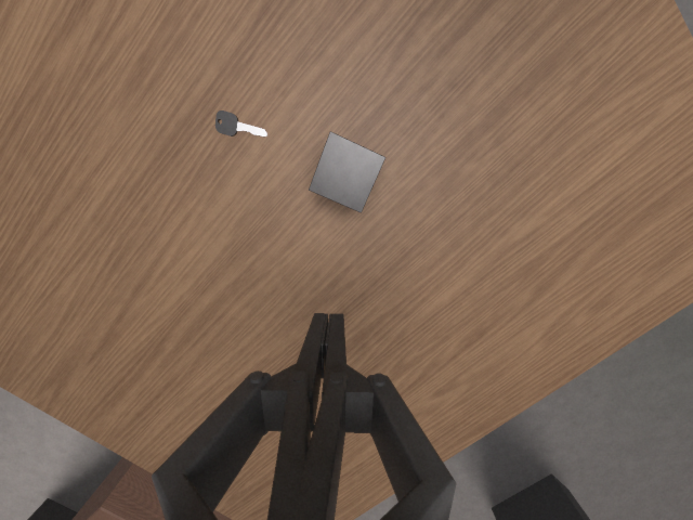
Q1. How would you describe where the key at (234, 126) is, relative to the fingers, on all three gripper axes in cm? Write numbers in words.
A1. nine centimetres left; twelve centimetres up; thirteen centimetres forward

Q2. With respect to the TCP, which is closer, the block at (345, 172) or point (449, 341)?
A2. the block at (345, 172)

Q3. For the fingertips to meet point (138, 120), what sideways, vertical and forward/back shift is required in cm? Write numbers in words.
A3. eighteen centimetres left; thirteen centimetres up; thirteen centimetres forward

Q4. Is point (246, 283) still farther away than 5.7 centimetres along the line the tool tip is pointing? (Y/N)
A4. Y

Q5. lateral offset of point (246, 283) from the gripper fingers in cm? Write numbers in words.
A5. ten centimetres left

